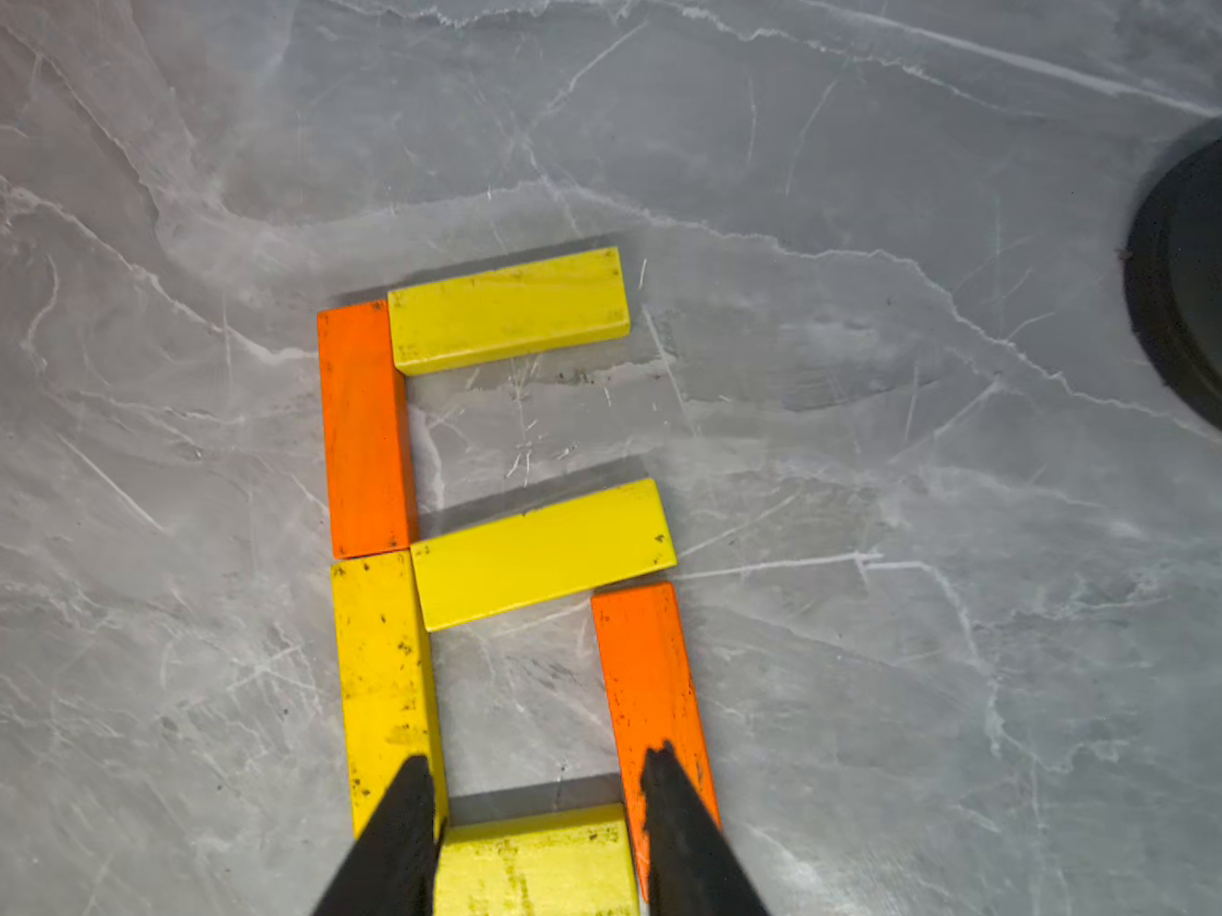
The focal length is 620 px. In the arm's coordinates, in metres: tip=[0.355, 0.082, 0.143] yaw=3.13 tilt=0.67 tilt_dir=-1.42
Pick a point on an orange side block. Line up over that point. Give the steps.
Orange side block: pixel (646, 678)
Spot straight below the gripper: (588, 663)
Error right in the picture ≈ 0.020 m
Error up in the picture ≈ -0.002 m
Picture right, in the arm's axes = (cos(yaw), sin(yaw)) = (cos(3.13), sin(3.13)) = (-1.000, 0.012)
Picture up, in the arm's axes = (-sin(yaw), cos(yaw)) = (-0.012, -1.000)
Move = error right × picture right + error up × picture up = 0.020 × (-1.000, 0.012) + (-0.002) × (-0.012, -1.000) = (-0.020, 0.002) m
New position = tip + move = (0.355, 0.082) + (-0.020, 0.002) = (0.335, 0.084) m
Distance to move = √((-0.020)² + 0.002²) = 0.02010 m
Already lined up (within 0.02 m)? 0.02010 ≥ 0.02, so no
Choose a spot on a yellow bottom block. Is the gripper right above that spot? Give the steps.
Yellow bottom block: pixel (535, 879)
Spot straight below the gripper: (588, 663)
Error right in the picture ≈ -0.016 m
Error up in the picture ≈ -0.060 m
Picture right, in the arm's axes = (cos(yaw), sin(yaw)) = (cos(3.13), sin(3.13)) = (-1.000, 0.012)
Picture up, in the arm's axes = (-sin(yaw), cos(yaw)) = (-0.012, -1.000)
Move = error right × picture right + error up × picture up = -0.016 × (-1.000, 0.012) + (-0.060) × (-0.012, -1.000) = (0.017, 0.060) m
New position = tip + move = (0.355, 0.082) + (0.017, 0.060) = (0.372, 0.142) m
Distance to move = √(0.017² + 0.060²) = 0.062 m
Lined up (within 0.02 m)? 0.062 ≥ 0.02, so no
